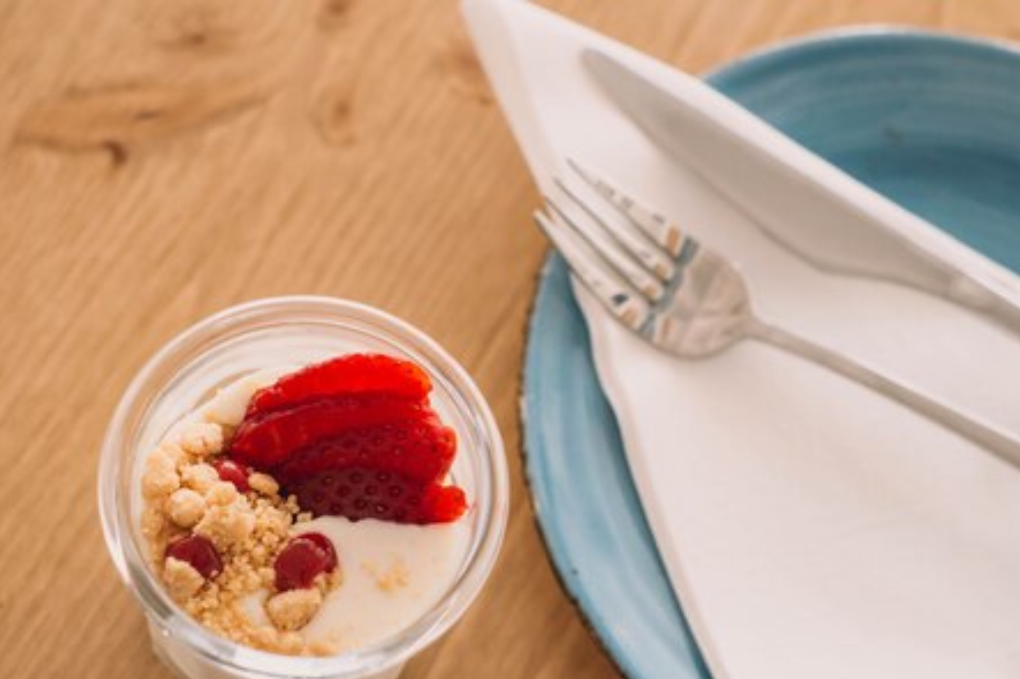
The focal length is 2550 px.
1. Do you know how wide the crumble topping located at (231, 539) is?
~2.8 cm
